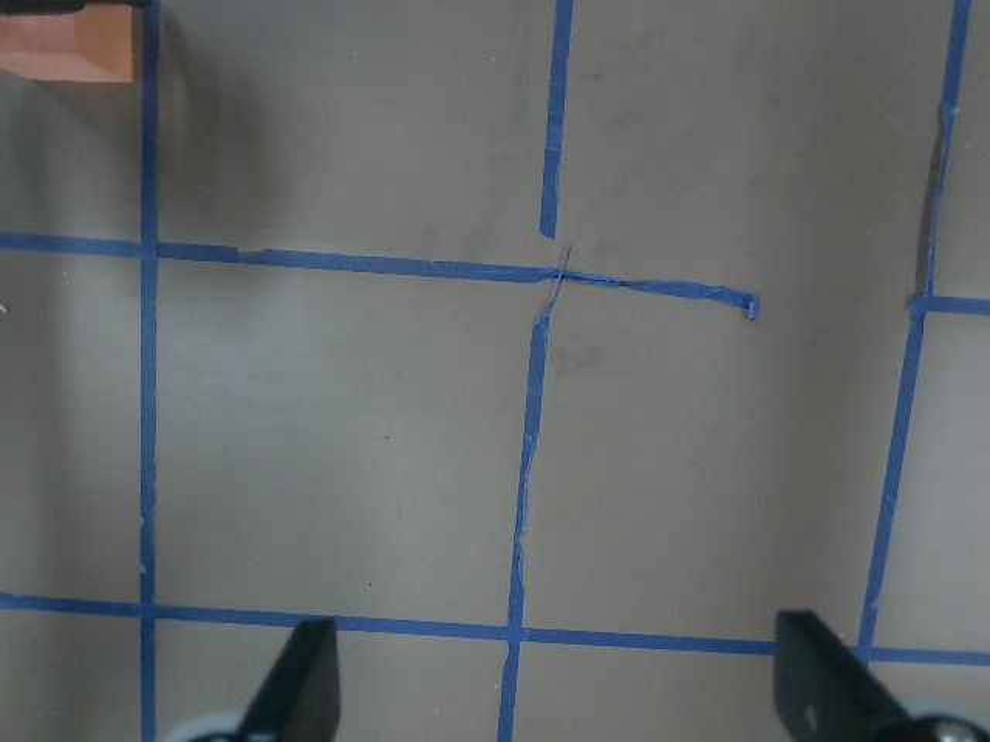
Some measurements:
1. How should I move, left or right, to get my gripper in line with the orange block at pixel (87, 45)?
left
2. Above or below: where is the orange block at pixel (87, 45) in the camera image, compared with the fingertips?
above
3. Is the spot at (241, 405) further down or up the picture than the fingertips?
up
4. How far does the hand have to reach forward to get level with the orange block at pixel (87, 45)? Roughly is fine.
around 9 inches
